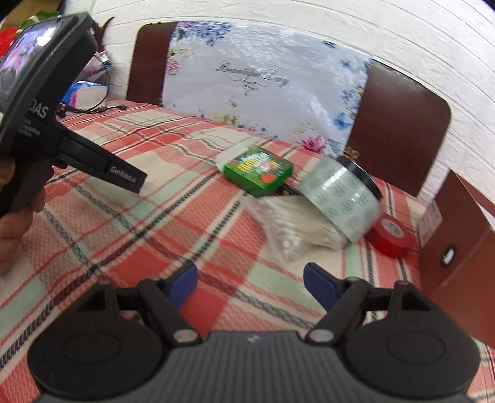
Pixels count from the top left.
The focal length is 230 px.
Between the black lid at (363, 176) and the floral bag at (263, 81), how far is it? Reply in plain English.
Answer:
About 34.6 cm apart.
Could you estimate how far the green box is from the camera? Reply in plain English.
Answer:
About 26.2 cm from the camera.
Is the green box's width under 9 cm?
Answer:
yep
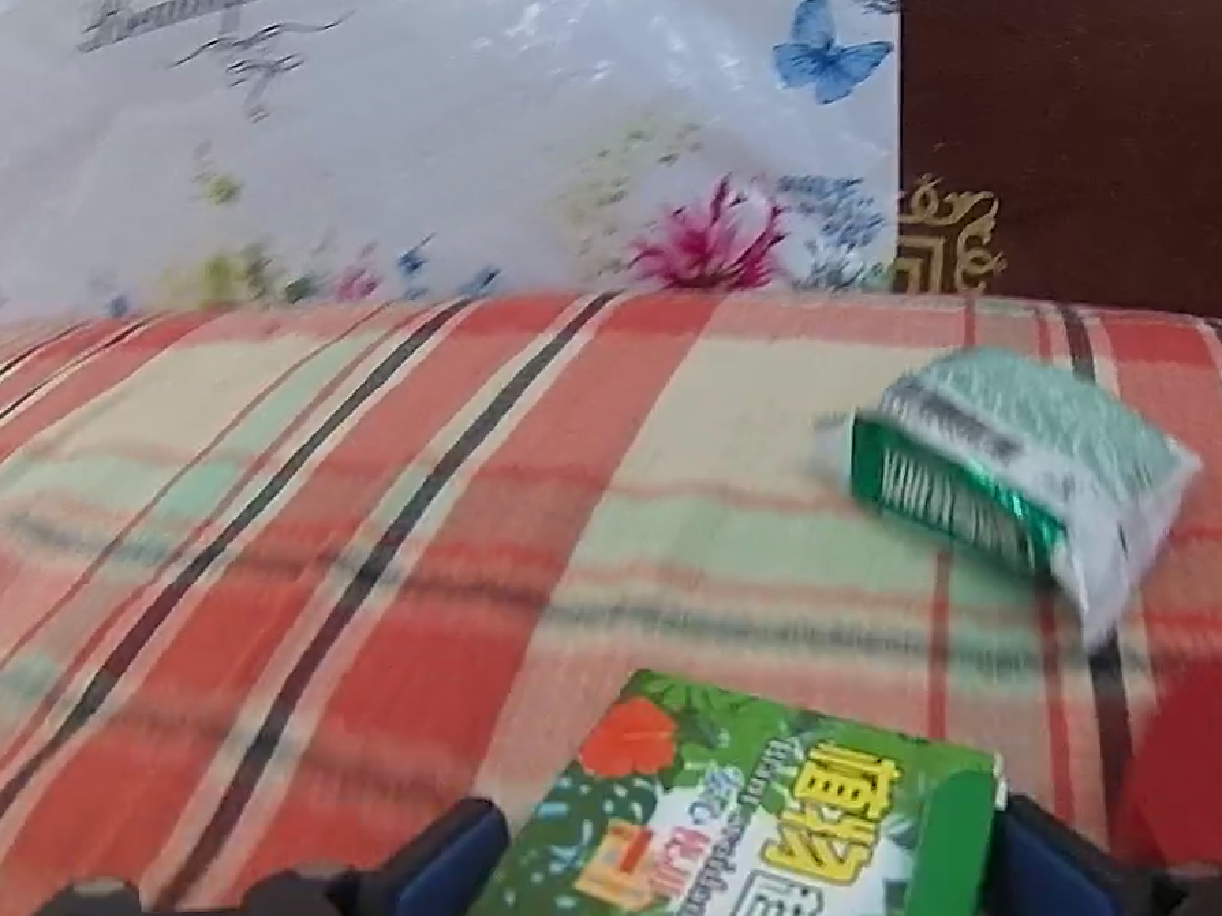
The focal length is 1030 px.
Between the green box at (744, 875) and the packet at (1017, 479), how far is it? Reply in plain English.
Answer:
About 10.8 cm apart.
Could you estimate how far the green box is from the camera? Reply in plain English.
Answer:
About 10.9 cm from the camera.
Is the packet's width under 10 cm?
Answer:
yep
